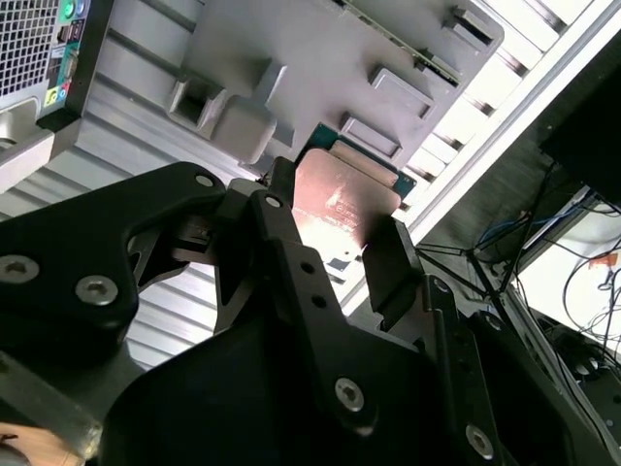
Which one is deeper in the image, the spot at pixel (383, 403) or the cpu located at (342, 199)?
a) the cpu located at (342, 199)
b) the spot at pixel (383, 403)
a
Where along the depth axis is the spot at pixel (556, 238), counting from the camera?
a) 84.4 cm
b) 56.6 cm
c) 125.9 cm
c
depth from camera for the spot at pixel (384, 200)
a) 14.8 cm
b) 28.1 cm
a
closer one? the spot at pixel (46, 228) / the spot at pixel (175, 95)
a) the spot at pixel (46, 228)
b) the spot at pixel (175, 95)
a
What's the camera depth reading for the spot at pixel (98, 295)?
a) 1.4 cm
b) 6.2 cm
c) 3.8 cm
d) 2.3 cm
b
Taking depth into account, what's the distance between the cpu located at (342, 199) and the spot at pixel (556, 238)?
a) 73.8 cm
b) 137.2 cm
b
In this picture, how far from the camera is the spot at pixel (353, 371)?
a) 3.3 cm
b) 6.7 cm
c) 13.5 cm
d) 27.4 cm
b
